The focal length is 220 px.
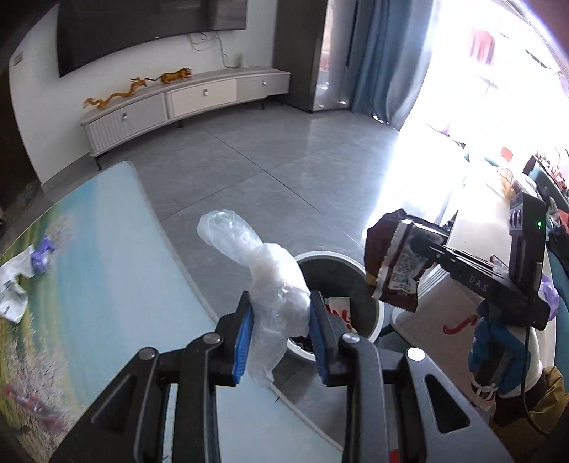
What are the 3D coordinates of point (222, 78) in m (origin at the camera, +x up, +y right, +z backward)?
(1.243, -0.458, -1.304)

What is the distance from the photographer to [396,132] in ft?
6.058

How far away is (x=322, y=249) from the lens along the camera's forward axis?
81.9cm

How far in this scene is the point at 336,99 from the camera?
1832 millimetres

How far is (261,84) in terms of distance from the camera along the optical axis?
1.552 meters

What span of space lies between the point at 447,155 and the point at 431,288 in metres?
2.296

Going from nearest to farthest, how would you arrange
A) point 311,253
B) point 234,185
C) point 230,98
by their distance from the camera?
point 311,253, point 234,185, point 230,98

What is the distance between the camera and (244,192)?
993 mm

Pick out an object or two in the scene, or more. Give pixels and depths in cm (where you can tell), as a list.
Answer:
- window [498, 71]
- floor [270, 171]: 111.3 cm

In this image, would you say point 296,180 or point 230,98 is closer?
point 296,180

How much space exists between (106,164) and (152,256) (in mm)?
1554

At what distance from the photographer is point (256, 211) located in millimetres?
918

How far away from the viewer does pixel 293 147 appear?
1312 mm

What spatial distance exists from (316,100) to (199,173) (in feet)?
4.441

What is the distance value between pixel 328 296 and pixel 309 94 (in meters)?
1.833

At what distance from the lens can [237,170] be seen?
110.0 cm

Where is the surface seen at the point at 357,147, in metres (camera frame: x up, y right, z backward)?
(0.679, 0.559, -1.435)

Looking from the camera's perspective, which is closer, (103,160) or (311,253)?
(311,253)
